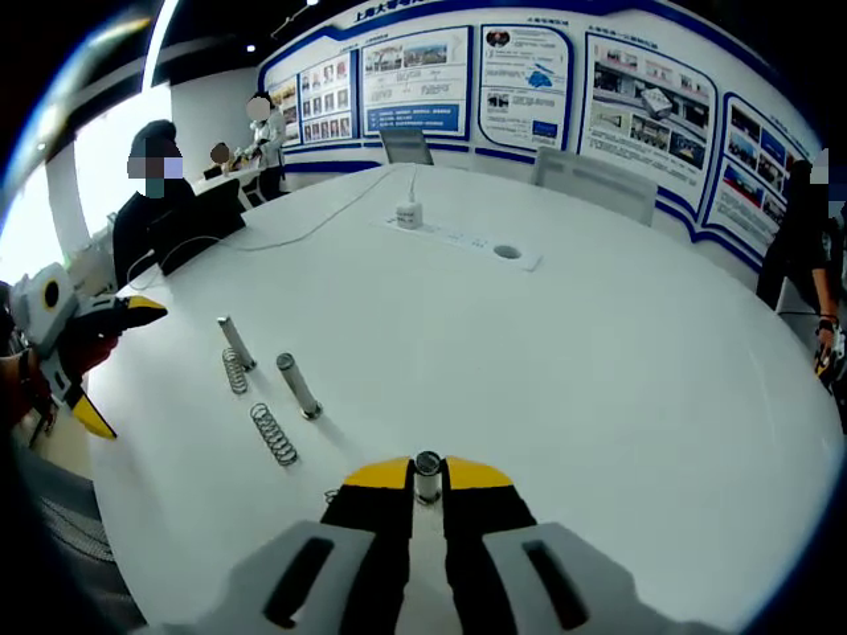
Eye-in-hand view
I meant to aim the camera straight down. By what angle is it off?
50 degrees
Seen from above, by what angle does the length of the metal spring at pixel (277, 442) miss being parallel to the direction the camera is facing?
47 degrees
